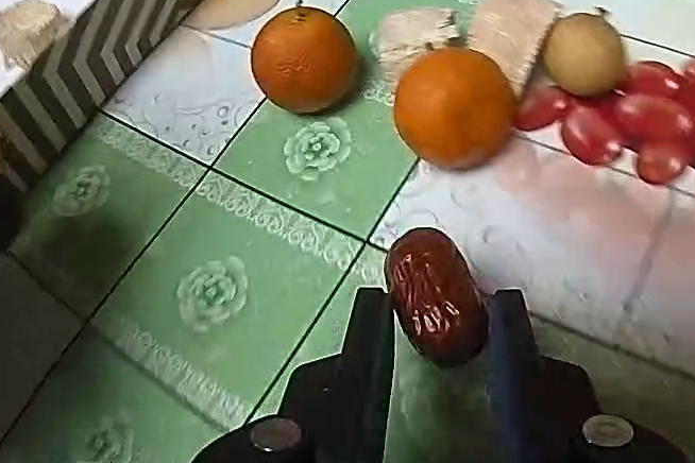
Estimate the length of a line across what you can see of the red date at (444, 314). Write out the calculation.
Actual span ≈ 2.7 cm
Edge pixels: (401, 236), (470, 360)
Apparent span = sqrt((470 - 401)^2 + (360 - 236)^2) = 142 px
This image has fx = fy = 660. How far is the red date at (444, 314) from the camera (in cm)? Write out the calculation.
Distance = focal length * actual span / apparent span = 660 * 2.7 / 142 = 12.5 cm
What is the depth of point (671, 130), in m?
0.175
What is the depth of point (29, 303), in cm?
16.5
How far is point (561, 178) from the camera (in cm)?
17.1
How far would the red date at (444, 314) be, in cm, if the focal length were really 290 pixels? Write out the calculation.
Distance = focal length * actual span / apparent span = 290 * 2.7 / 142 = 5.5 cm
